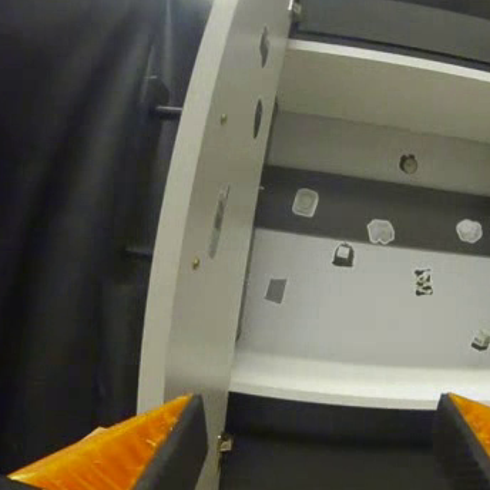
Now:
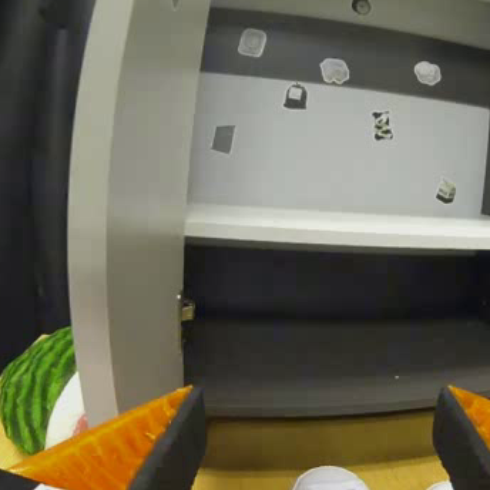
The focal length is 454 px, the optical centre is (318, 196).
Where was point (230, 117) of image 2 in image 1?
[282, 271]
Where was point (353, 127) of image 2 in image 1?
[396, 284]
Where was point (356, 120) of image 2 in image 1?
[399, 278]
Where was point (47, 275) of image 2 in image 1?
[109, 375]
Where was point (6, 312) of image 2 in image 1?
[69, 403]
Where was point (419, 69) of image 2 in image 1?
[461, 227]
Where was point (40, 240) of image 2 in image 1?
[105, 348]
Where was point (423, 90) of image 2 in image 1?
[464, 247]
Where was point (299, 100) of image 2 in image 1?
[347, 258]
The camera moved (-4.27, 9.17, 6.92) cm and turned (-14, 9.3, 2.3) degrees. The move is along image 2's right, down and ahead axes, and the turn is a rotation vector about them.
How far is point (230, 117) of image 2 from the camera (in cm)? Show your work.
Match in image 1: (282, 271)
Lens distortion: too large to triangulate
Estimated depth ≈ 63.4 cm
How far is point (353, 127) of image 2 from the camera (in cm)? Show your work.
Match in image 1: (396, 284)
Lens distortion: too large to triangulate
Estimated depth ≈ 67.1 cm
